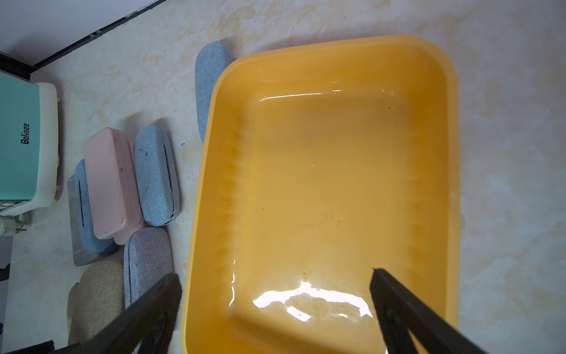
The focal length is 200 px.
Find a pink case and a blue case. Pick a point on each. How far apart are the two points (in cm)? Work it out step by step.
Pink case: at (116, 214), depth ≈ 29.9 cm
Blue case: at (156, 173), depth ≈ 31.3 cm
Difference in the image plane ≈ 7.7 cm
Depth difference = 31.3 − 29.9 = 1.4 cm
Total distance = √(difference in the image plane² + depth difference²) = √(7.7² + 1.4²) = 7.8 cm
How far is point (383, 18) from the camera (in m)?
0.27
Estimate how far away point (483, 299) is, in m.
0.20
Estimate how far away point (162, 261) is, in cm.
30.4
